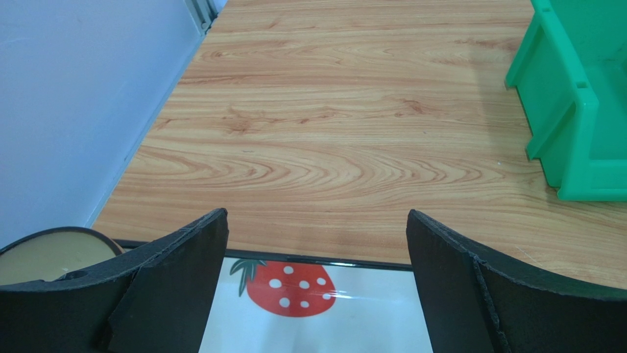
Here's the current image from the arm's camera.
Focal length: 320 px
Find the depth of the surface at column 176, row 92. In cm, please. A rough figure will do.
Depth: 39 cm.
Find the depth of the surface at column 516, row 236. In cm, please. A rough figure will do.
Depth: 24 cm.
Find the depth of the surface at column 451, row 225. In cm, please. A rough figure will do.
Depth: 25 cm.
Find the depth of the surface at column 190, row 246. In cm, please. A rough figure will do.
Depth: 11 cm.
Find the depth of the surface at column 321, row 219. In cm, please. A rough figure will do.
Depth: 27 cm.
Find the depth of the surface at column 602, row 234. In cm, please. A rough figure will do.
Depth: 23 cm.
